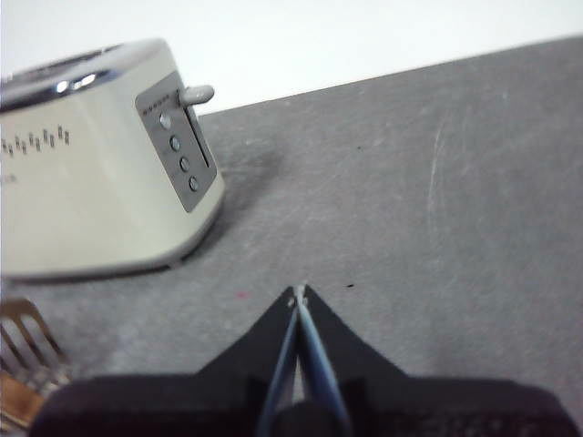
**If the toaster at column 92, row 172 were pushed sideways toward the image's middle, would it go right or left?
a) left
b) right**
b)

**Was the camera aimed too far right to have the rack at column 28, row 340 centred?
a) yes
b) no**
a)

